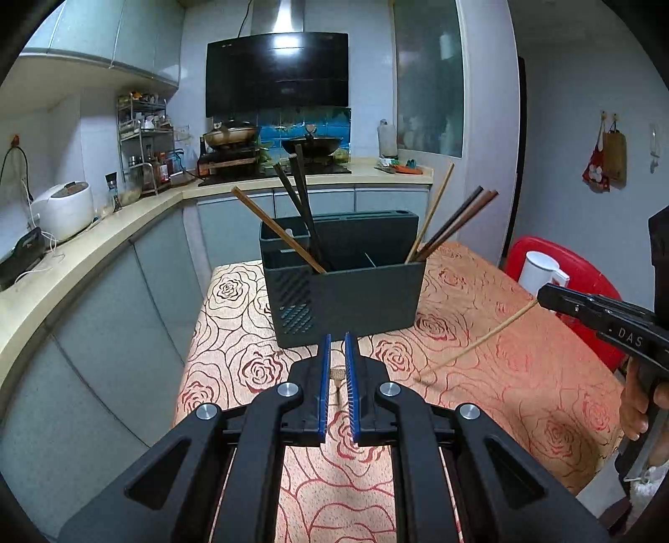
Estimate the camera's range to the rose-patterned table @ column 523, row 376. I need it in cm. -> 27.2
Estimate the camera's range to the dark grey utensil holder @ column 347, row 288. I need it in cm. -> 31.8
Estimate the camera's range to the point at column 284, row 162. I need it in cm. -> 140.9
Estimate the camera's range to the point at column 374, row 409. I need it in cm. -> 7.4
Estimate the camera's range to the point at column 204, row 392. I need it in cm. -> 27.3
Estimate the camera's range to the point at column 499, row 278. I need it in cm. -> 50.3
